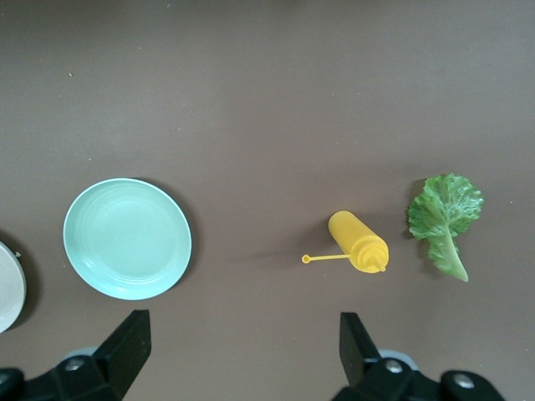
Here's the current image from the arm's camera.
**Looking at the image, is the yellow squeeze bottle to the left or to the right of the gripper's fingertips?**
right

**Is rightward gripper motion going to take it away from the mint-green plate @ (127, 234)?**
yep

